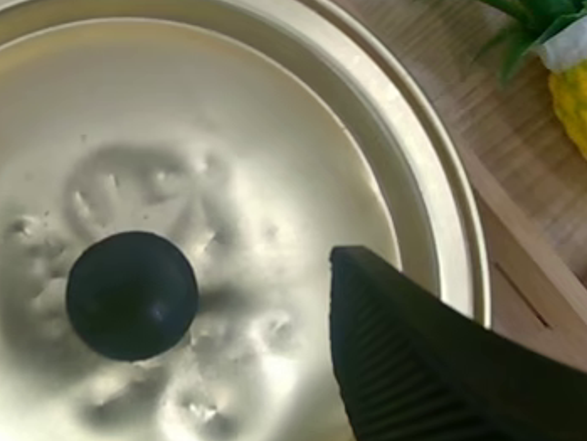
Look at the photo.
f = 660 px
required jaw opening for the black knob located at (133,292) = 26 millimetres
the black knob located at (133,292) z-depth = 122 millimetres
